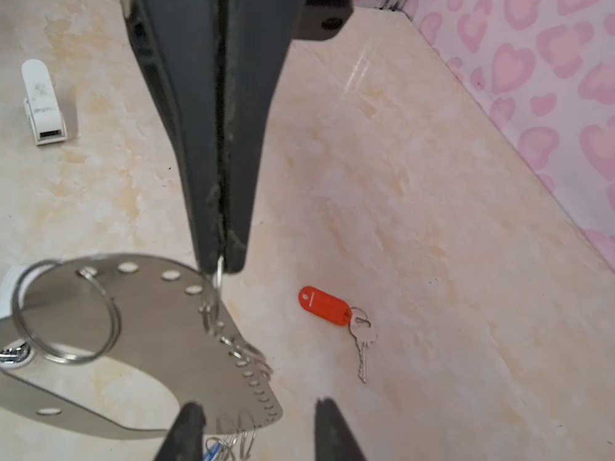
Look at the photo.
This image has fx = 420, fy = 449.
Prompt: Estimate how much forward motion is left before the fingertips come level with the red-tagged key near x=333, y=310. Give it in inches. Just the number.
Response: 8.4

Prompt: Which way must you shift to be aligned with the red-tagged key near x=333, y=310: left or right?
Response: right

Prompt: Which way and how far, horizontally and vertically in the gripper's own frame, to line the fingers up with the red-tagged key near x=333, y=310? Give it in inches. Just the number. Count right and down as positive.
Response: (2.7, 6.4)

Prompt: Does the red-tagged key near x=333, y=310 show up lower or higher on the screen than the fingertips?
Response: higher

